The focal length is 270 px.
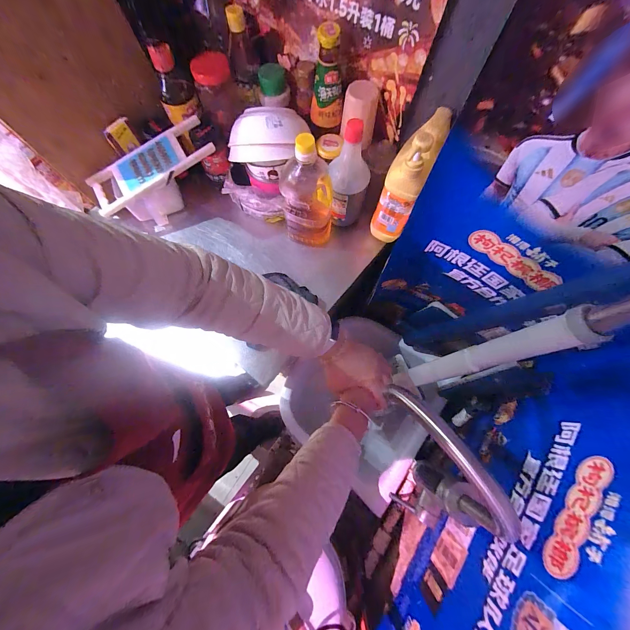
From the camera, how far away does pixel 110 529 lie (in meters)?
0.178

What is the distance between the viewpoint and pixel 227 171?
0.615m

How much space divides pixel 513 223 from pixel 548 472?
33.4 centimetres

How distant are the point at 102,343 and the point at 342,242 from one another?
494 millimetres

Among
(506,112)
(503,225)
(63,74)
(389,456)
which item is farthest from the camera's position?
(389,456)

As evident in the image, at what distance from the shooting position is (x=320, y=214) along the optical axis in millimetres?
526

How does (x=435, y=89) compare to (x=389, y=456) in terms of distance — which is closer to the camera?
(x=435, y=89)

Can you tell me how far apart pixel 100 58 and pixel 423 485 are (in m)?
1.018

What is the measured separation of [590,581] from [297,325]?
1.268ft

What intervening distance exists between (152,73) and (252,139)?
31.3cm

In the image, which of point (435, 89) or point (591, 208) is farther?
point (435, 89)

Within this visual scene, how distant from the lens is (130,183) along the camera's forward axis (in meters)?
0.546

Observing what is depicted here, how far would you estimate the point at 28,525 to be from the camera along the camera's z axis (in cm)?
14.8

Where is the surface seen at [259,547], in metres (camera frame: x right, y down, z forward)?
(-0.057, 0.239, 0.274)

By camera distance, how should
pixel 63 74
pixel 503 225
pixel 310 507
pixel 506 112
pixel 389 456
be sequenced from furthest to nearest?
1. pixel 389 456
2. pixel 63 74
3. pixel 503 225
4. pixel 310 507
5. pixel 506 112

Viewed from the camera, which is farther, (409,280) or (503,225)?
(409,280)

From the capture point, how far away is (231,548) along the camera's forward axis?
0.272 m

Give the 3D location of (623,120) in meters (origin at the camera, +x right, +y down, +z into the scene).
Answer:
(0.256, -0.161, 0.222)

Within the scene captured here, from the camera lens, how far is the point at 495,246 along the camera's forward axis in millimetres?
387

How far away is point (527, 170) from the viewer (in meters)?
0.286

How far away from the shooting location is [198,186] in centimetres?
69.1

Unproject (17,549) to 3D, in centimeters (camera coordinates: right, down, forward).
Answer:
(-15.7, 12.3, 14.0)

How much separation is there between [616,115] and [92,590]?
1.641 feet
